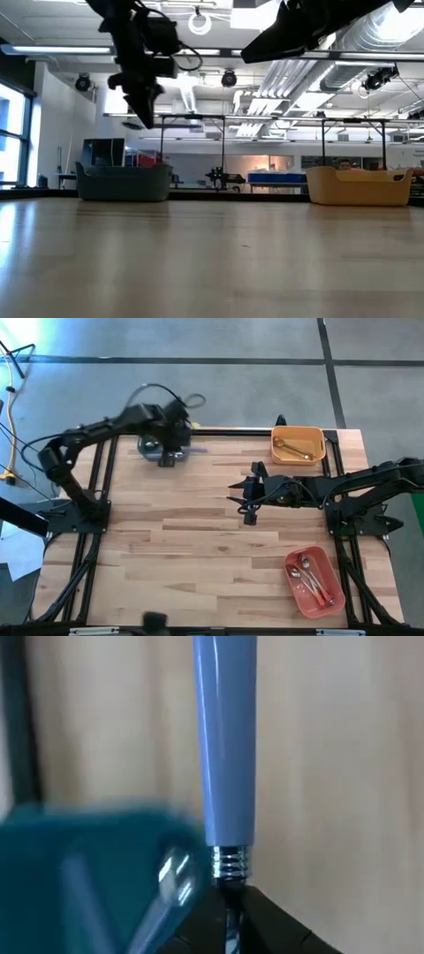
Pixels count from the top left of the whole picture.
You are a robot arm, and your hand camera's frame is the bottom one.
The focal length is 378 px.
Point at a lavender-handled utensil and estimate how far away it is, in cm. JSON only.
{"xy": [226, 744], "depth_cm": 9.2}
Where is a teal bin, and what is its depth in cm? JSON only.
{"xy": [72, 901], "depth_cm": 27.6}
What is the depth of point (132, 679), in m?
0.260
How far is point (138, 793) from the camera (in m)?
0.265
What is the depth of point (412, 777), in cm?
22.8
